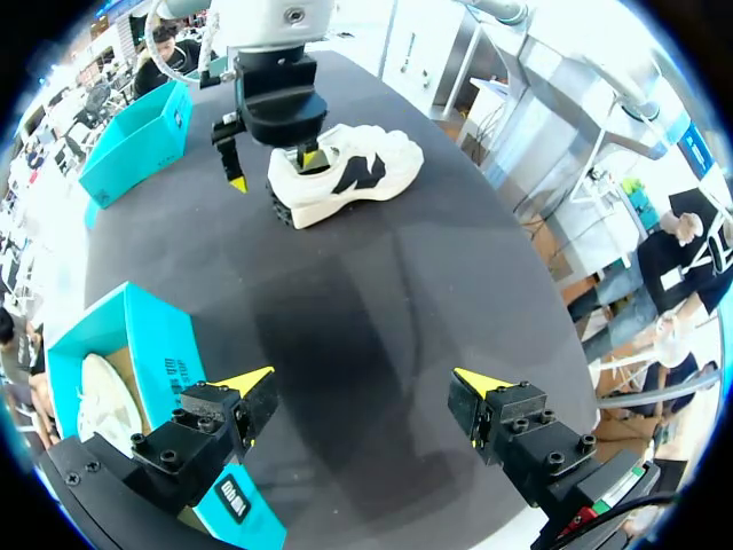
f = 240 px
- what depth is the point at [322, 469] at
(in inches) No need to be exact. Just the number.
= 10
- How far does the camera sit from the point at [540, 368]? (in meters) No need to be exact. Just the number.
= 0.33
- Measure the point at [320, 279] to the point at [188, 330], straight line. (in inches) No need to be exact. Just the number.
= 8
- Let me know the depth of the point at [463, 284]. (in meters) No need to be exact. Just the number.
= 0.37
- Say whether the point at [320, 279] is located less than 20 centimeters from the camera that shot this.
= no
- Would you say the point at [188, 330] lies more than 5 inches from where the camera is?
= yes
